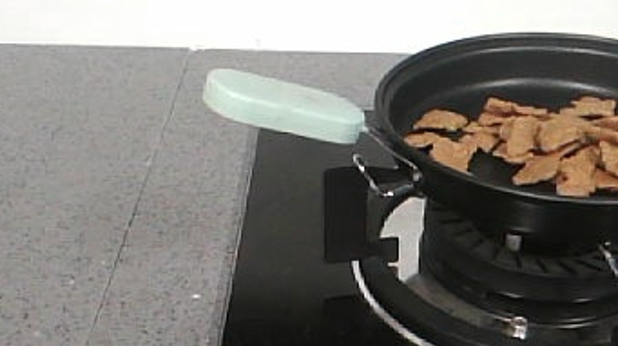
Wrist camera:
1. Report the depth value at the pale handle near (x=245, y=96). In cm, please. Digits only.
32.7
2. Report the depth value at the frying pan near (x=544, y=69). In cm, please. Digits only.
45.6
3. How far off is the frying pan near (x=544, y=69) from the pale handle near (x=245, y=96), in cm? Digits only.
19.6
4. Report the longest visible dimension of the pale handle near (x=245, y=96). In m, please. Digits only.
0.062
